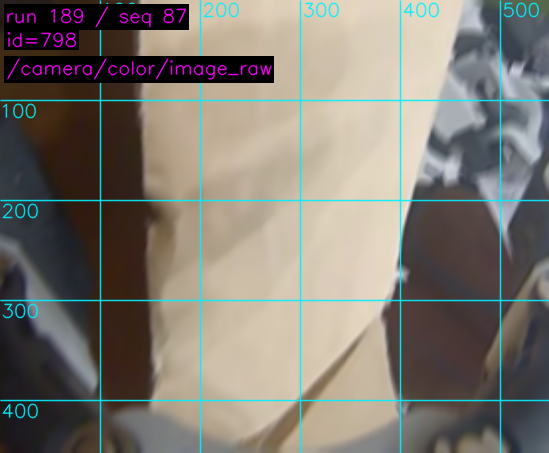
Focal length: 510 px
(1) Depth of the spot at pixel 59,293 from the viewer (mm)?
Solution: 96
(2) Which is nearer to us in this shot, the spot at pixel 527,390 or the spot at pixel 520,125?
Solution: spot at pixel 527,390
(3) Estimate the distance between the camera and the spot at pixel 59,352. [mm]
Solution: 84
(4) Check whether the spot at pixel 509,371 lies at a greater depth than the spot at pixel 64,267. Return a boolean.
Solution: false
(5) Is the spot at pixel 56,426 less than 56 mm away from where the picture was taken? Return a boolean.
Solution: false
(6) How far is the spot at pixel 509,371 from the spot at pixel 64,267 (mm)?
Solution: 83
